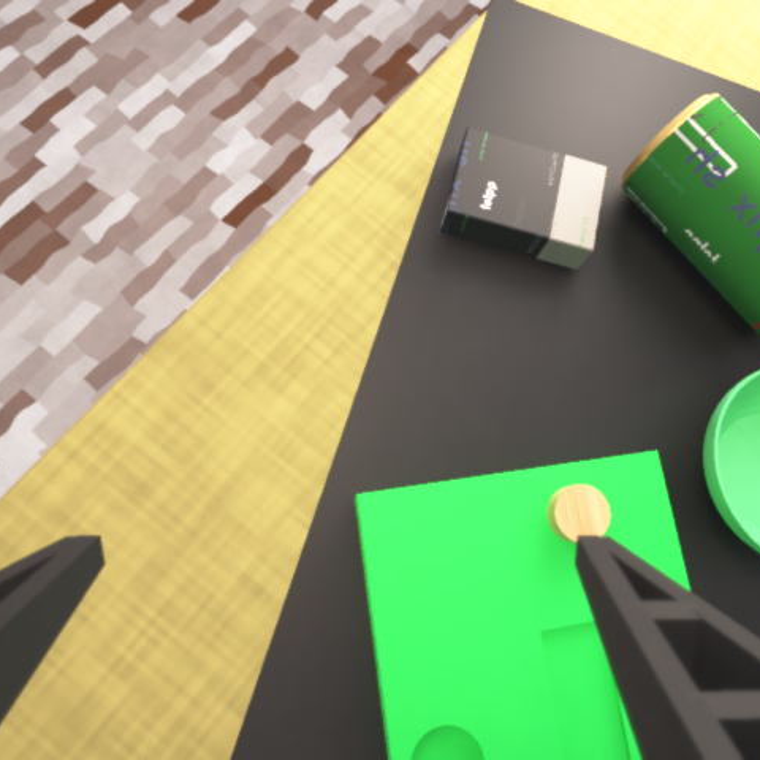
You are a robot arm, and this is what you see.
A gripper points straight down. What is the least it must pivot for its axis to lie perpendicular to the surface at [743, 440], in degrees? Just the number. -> 0
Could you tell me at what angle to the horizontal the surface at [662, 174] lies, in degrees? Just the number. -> 65
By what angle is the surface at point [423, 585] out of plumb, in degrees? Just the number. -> 90
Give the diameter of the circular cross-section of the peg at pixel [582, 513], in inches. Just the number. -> 1.0
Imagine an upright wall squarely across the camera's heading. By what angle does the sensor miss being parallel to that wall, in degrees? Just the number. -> 75
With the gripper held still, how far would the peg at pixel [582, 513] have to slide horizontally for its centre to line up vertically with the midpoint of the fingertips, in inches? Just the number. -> 4.4
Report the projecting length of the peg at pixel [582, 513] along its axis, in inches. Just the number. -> 0.5
